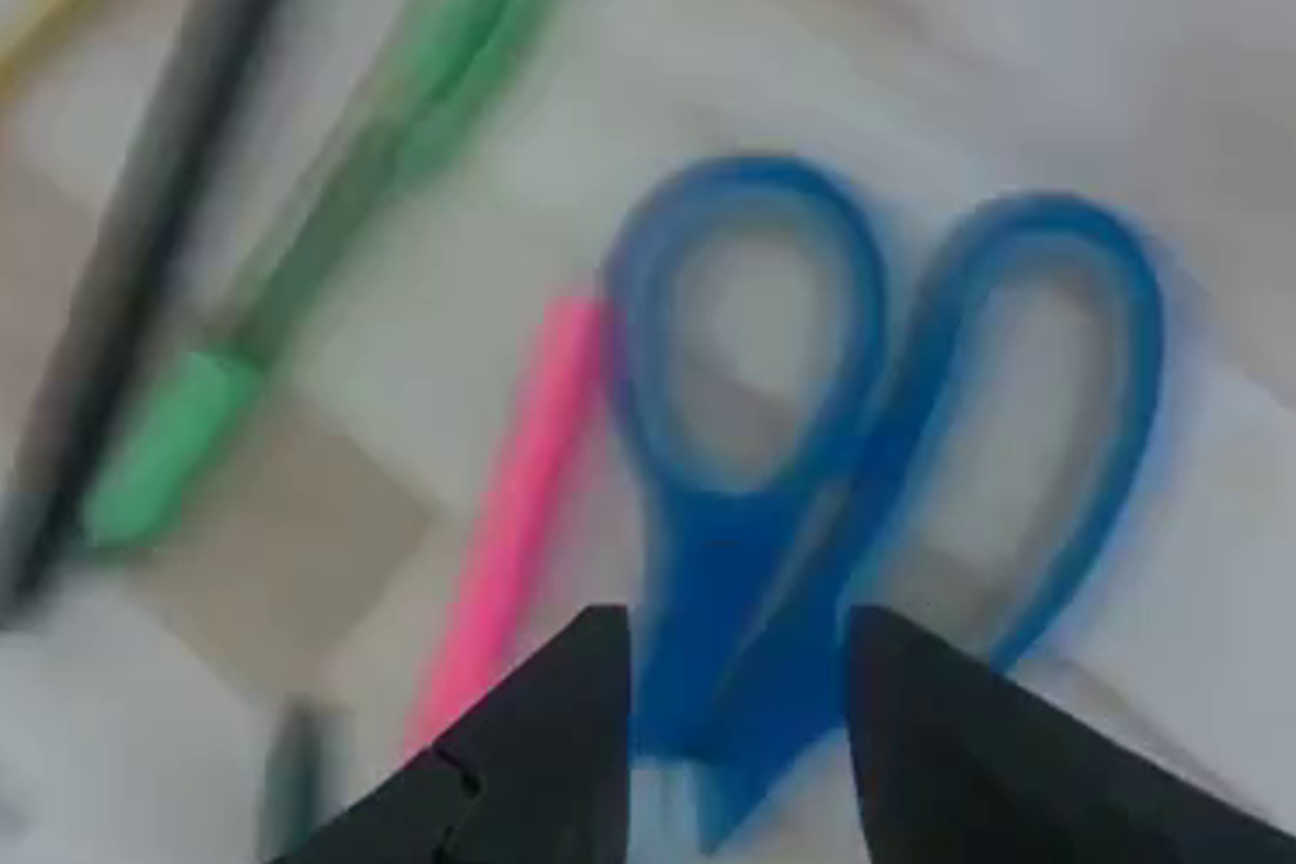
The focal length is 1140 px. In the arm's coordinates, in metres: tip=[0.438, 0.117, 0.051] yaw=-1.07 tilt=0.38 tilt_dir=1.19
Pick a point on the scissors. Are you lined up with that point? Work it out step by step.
Scissors: pixel (740, 688)
Going straight down, the gripper lands at: (798, 560)
Error right in the image ≈ -0.008 m
Error up in the image ≈ -0.019 m
Image right, in the arm's axes = (cos(yaw), sin(yaw)) = (cos(-1.07), sin(-1.07)) = (0.480, -0.877)
Image up, in the arm's axes = (-sin(yaw), cos(yaw)) = (0.877, 0.480)
Move = error right × image right + error up × image up = -0.008 × (0.480, -0.877) + (-0.019) × (0.877, 0.480) = (-0.021, -0.002) m
Goal = tip + move = (0.438, 0.117) + (-0.021, -0.002) = (0.417, 0.115) m
Length of the move = √((-0.021)² + (-0.002)²) = 0.021 m
Lined up (within 0.02 m)? 0.021 ≥ 0.02, so no
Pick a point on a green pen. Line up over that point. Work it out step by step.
Green pen: pixel (461, 43)
Going straight down, the gripper lands at: (798, 560)
Error right in the image ≈ -0.051 m
Error up in the image ≈ 0.076 m
Image right, in the arm's axes = (cos(yaw), sin(yaw)) = (cos(-1.07), sin(-1.07)) = (0.480, -0.877)
Image up, in the arm's axes = (-sin(yaw), cos(yaw)) = (0.877, 0.480)
Move = error right × image right + error up × image up = -0.051 × (0.480, -0.877) + 0.076 × (0.877, 0.480) = (0.042, 0.081) m
Goal = tip + move = (0.438, 0.117) + (0.042, 0.081) = (0.480, 0.198) m
Length of the move = √(0.042² + 0.081²) = 0.091 m
Lined up before the move (within 0.02 m)? 0.091 ≥ 0.02, so no
